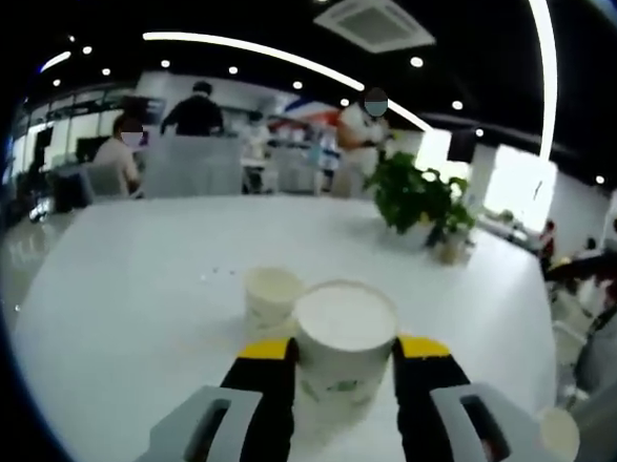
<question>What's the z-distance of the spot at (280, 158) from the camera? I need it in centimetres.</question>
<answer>264.2 centimetres.</answer>
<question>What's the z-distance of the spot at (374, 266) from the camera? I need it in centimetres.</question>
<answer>52.9 centimetres.</answer>
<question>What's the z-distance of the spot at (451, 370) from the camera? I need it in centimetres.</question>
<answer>5.7 centimetres.</answer>
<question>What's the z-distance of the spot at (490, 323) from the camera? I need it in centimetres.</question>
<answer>32.5 centimetres.</answer>
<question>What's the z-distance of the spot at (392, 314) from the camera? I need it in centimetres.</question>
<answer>9.7 centimetres.</answer>
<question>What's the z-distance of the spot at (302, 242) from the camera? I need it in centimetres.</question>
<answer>59.8 centimetres.</answer>
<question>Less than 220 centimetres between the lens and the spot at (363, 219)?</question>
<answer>Yes.</answer>
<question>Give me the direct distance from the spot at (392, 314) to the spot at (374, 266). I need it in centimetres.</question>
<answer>45.1 centimetres.</answer>
